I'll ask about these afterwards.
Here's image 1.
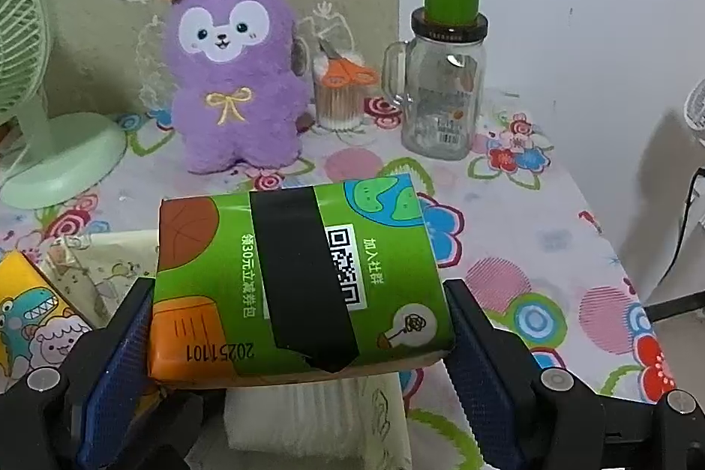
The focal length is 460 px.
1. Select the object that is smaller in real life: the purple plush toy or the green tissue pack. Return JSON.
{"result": "green tissue pack"}
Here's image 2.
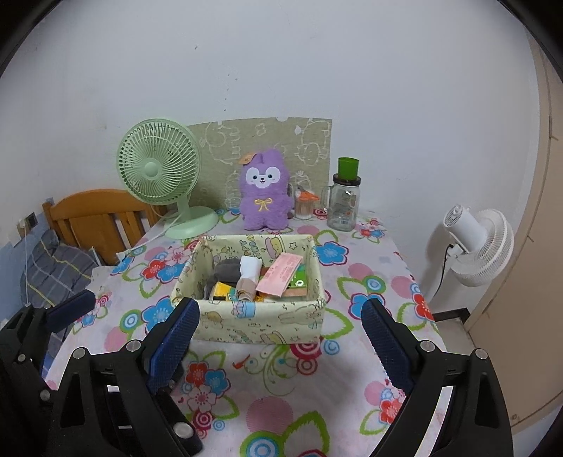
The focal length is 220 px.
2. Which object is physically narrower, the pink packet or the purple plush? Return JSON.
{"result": "pink packet"}
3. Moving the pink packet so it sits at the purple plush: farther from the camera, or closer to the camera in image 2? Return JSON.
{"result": "farther"}
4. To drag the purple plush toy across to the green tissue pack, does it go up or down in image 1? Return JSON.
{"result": "down"}
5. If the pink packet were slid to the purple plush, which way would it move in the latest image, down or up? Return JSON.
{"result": "up"}
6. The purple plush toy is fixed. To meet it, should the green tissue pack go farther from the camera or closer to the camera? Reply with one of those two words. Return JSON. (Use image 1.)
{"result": "farther"}
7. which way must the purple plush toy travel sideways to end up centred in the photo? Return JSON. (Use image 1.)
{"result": "right"}
